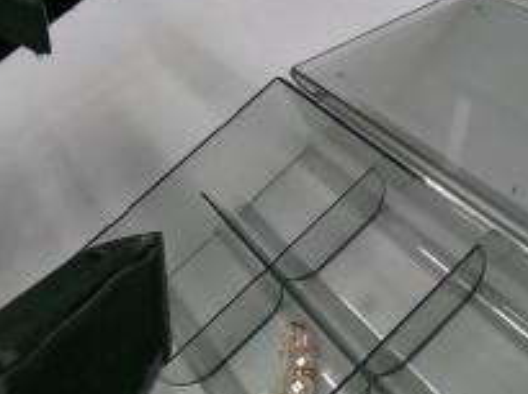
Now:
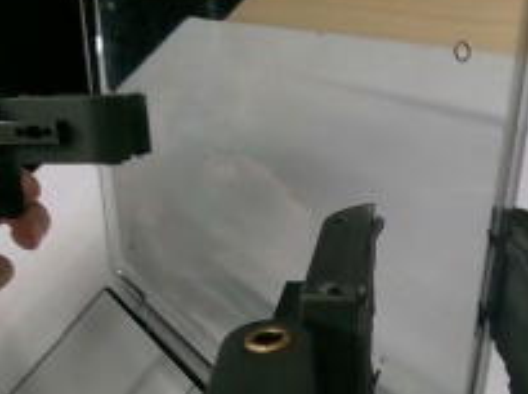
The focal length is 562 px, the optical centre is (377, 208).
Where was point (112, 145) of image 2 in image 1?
moved
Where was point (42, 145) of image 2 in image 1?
moved
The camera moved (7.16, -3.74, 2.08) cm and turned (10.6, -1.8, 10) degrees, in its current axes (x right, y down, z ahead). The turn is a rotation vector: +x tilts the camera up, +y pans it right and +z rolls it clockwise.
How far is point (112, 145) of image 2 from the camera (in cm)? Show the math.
In image 1: it moved, so can't triangulate
Depth by eye ≈ 19.0 cm
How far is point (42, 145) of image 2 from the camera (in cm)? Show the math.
In image 1: it moved, so can't triangulate
Depth by eye ≈ 18.9 cm
